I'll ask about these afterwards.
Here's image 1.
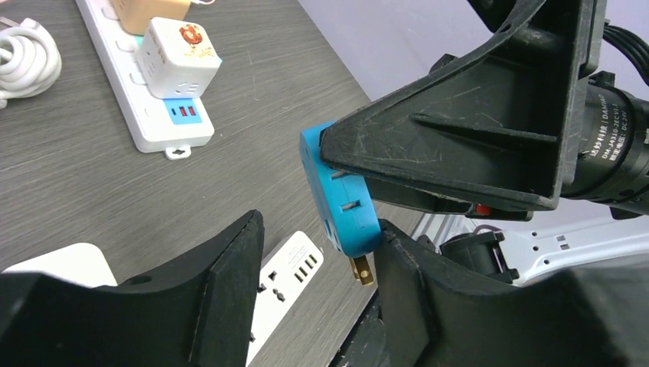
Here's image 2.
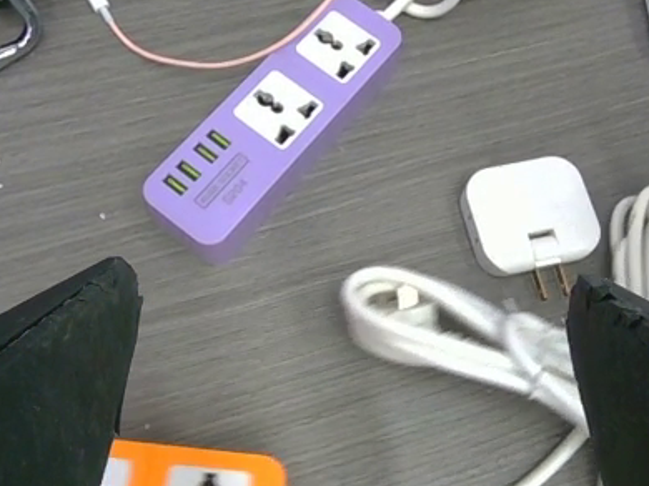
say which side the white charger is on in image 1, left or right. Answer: left
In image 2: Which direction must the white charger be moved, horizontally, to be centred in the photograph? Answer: left
